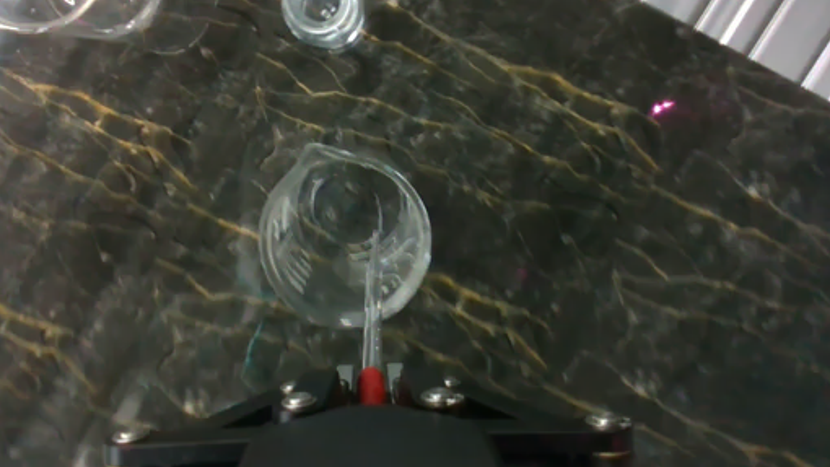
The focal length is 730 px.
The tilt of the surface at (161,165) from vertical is 90°.
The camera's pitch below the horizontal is 79°.
